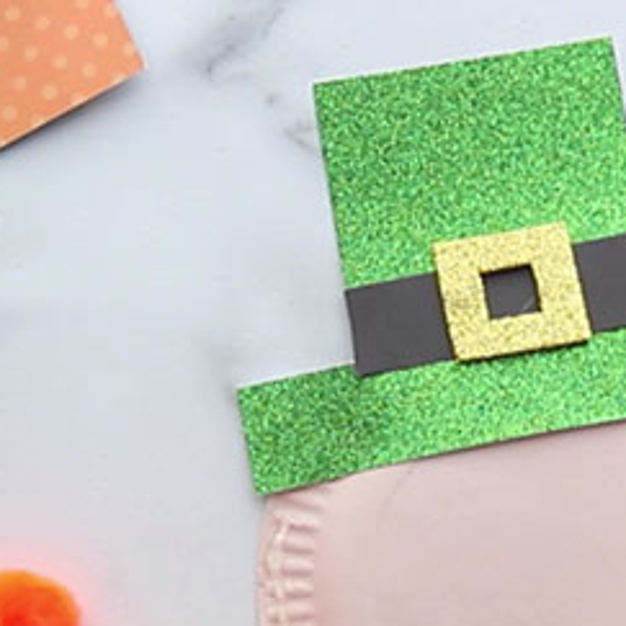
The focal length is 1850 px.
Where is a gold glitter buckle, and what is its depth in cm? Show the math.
Pixel: (513, 328)
Edge pixels: (439, 289), (580, 292)
Size in the image = sqrt((580 - 439)^2 + (292 - 289)^2) = 141 px
Actual size ≈ 4.3 cm
Depth = focal length * actual size / size in the image = 1850 * 4.3 / 141 = 56.4 cm
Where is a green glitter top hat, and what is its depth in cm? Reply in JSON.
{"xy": [498, 276], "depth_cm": 55.7}
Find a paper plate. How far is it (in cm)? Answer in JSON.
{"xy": [526, 598], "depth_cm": 54.5}
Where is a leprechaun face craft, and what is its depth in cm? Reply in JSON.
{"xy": [542, 483], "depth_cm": 54.9}
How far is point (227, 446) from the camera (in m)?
0.554
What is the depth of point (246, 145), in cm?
56.1
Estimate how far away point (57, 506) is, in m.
0.550
